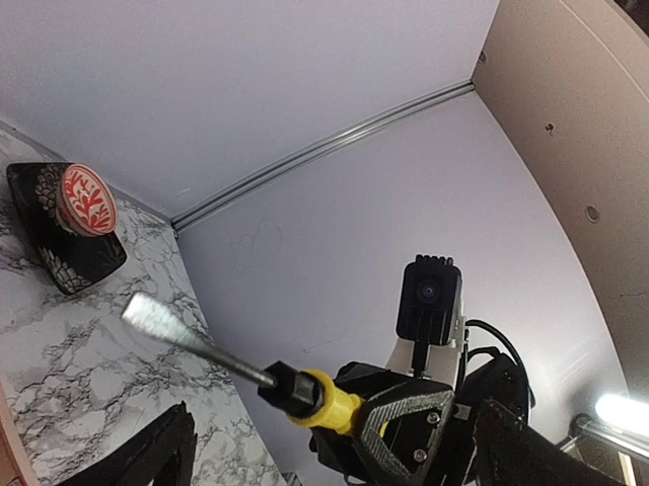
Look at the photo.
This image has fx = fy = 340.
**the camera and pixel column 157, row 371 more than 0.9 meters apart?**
no

